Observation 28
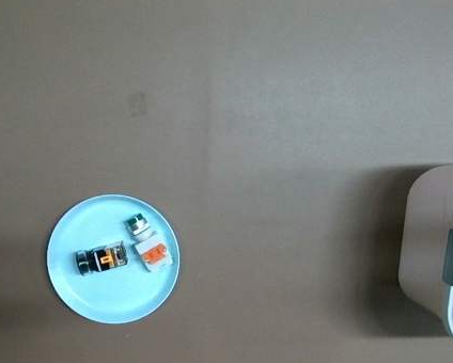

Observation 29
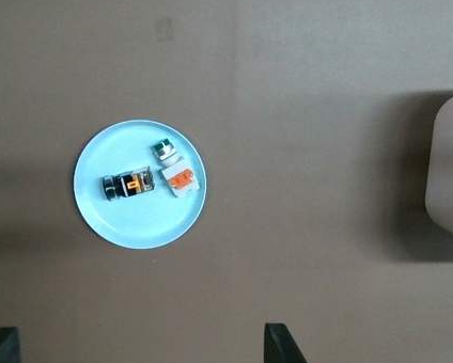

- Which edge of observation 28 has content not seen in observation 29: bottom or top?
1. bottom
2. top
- 2
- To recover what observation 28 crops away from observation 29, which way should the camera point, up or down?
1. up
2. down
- 2
